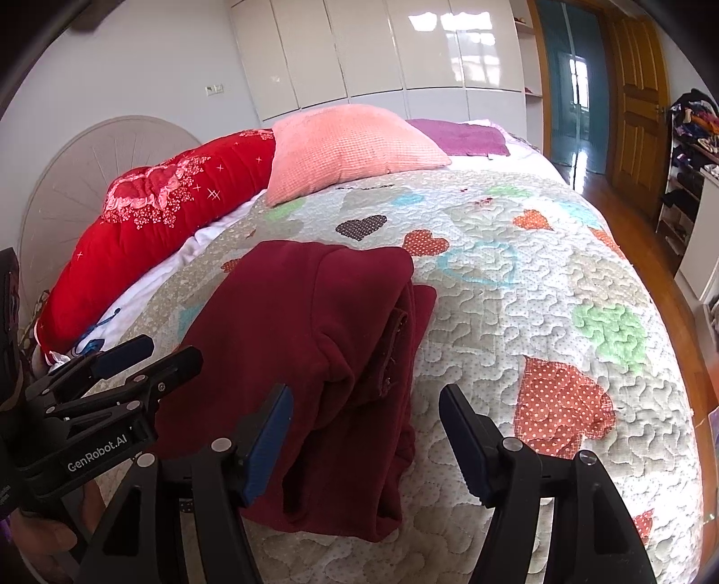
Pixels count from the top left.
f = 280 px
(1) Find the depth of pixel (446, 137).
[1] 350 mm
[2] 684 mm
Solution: [2]
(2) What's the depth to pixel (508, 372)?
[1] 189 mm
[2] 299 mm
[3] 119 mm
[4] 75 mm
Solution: [1]
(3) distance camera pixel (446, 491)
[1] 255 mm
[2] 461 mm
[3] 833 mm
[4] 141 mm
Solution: [4]
